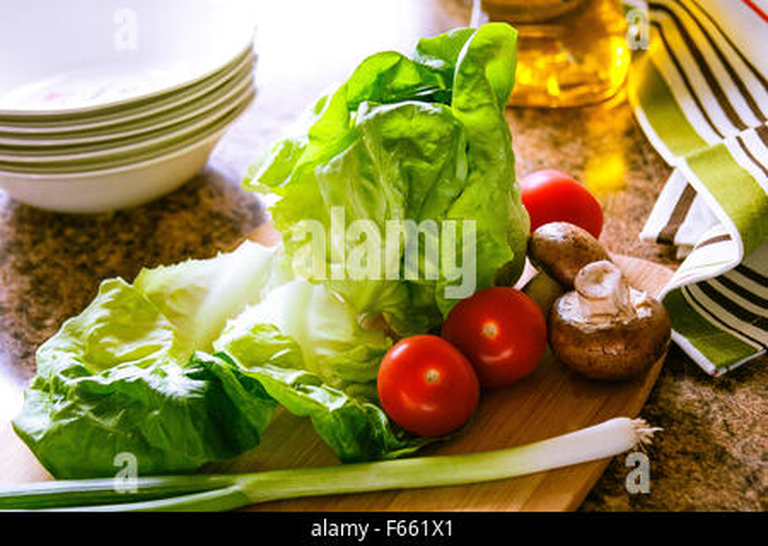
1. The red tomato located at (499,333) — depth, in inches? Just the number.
25.4
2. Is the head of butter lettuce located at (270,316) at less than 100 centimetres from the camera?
yes
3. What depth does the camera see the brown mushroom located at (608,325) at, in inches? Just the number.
25.1
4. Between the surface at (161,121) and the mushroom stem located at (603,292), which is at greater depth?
surface at (161,121)
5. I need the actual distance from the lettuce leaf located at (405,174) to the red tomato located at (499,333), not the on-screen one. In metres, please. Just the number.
0.086
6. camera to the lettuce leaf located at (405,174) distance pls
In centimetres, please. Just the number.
64.3
